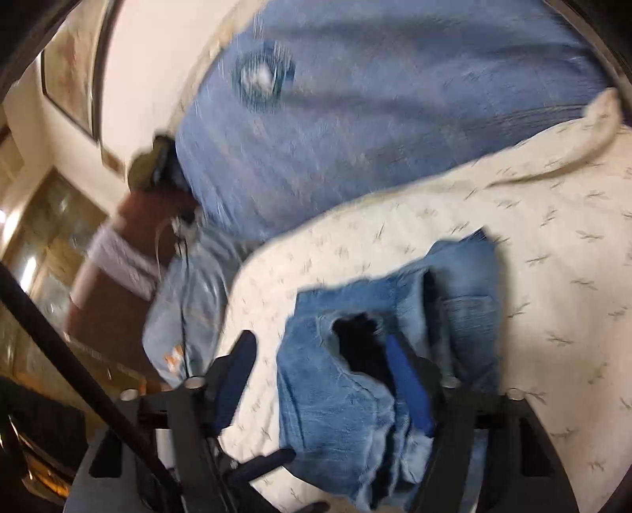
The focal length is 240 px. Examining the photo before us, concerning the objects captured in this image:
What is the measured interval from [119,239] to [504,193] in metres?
1.10

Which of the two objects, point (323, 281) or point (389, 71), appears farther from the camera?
point (323, 281)

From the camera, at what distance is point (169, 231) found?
0.87m

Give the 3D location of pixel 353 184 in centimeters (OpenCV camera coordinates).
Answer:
(5.5, -13.6, 38.2)

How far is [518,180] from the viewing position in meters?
0.19

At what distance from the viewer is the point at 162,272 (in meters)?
0.82

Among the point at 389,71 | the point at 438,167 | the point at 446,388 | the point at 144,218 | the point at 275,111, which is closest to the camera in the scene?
the point at 446,388

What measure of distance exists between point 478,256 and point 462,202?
4.04 inches

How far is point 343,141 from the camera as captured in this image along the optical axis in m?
0.34

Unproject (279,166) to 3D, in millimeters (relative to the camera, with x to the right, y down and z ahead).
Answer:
(-80, -197, 441)

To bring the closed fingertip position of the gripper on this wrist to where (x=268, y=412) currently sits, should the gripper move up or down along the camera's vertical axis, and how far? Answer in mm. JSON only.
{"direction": "down", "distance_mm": 155}

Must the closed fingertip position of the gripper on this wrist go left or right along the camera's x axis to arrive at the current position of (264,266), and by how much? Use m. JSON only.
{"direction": "left", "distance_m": 0.114}

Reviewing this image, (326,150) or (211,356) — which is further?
(211,356)

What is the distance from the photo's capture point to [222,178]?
561 millimetres

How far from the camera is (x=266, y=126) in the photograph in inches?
15.41

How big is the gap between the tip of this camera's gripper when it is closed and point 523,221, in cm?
21.1

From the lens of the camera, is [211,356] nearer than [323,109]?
No

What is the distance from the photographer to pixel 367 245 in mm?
319

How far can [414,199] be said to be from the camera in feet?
0.98

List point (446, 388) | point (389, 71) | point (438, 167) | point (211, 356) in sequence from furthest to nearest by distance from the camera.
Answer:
point (211, 356) → point (438, 167) → point (389, 71) → point (446, 388)

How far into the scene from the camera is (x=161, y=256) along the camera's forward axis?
0.84m

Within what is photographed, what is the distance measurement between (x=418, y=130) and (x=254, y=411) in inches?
17.44

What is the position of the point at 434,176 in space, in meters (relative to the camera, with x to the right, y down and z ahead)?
(0.158, -0.127, 0.294)

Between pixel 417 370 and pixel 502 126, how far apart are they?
28.9 centimetres

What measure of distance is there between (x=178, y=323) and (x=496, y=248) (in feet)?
2.28

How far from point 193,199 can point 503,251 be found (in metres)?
0.95

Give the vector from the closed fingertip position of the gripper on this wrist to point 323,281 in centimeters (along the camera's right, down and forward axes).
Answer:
(0.4, -1.7, 21.5)
